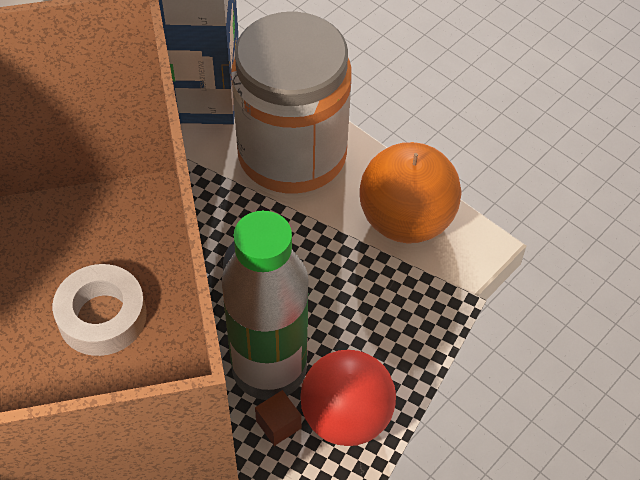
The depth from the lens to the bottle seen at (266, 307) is 22 inches.
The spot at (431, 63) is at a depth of 80 inches.
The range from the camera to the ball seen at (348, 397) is 23 inches.
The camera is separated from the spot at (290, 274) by 22 inches.
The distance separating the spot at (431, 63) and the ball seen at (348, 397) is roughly 59 inches.
